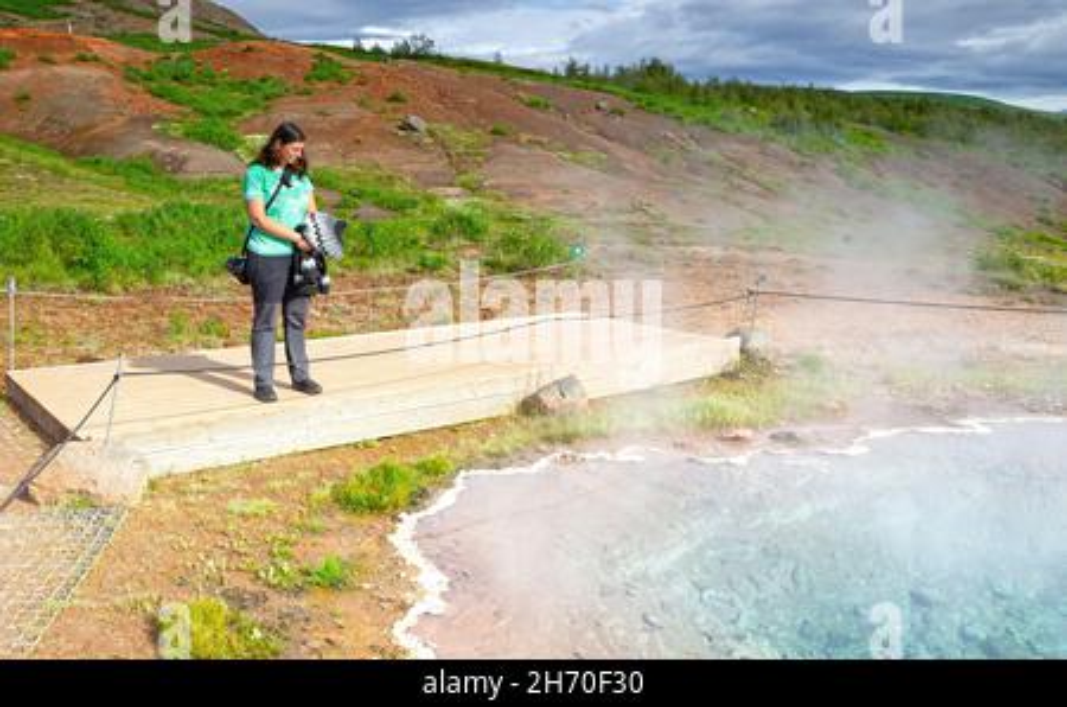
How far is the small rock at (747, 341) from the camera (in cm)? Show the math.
Opposite edges: (727, 337), (767, 337)
Actual size ≈ 33.2 cm
Size in pixels = 767 - 727 = 40 px
Focal length ≈ 1130 px
Distance from the camera = focal length · actual size / size in pixels = 1130 · 33.2 / 40 = 937.9 cm
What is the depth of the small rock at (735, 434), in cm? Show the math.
Opposite edges: (720, 434), (754, 434)
Actual size ≈ 23.0 cm
Size in pixels = 754 - 720 = 34 px
Distance from the camera = focal length · actual size / size in pixels = 1130 · 23.0 / 34 = 764.4 cm
